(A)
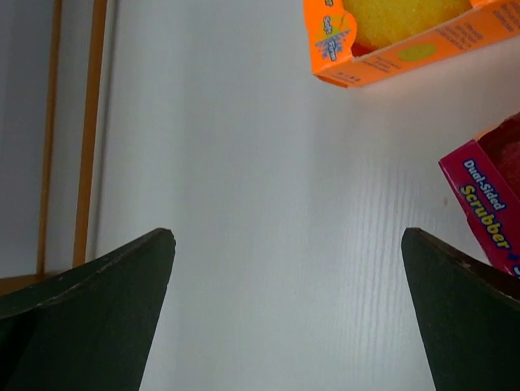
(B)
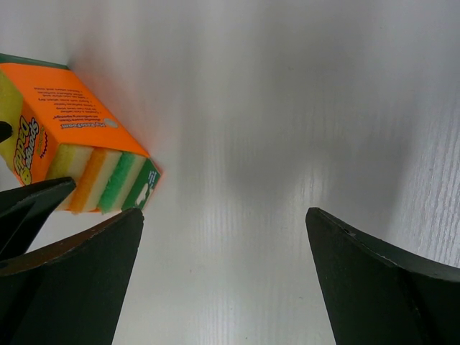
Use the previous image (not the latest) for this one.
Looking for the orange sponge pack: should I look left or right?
right

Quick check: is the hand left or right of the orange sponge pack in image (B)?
right

